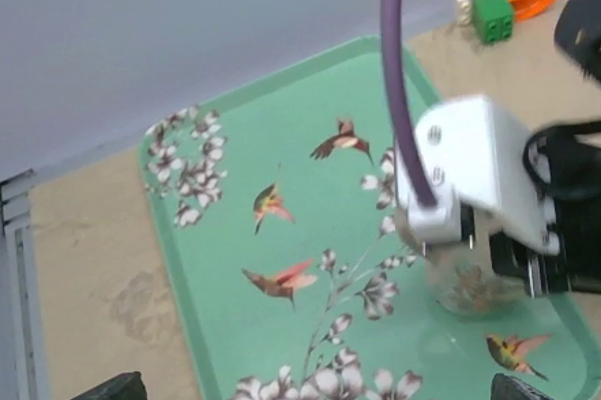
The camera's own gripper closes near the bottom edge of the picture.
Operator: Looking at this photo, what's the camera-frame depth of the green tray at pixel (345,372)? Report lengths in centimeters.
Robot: 48.6 centimetres
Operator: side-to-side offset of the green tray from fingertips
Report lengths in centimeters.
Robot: right by 0.6 centimetres
